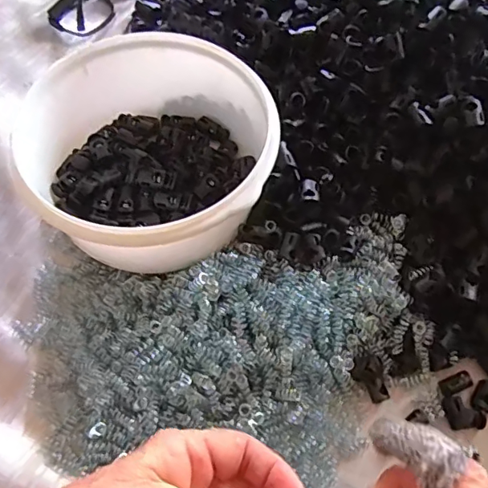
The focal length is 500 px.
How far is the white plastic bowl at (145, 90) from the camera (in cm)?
34.2
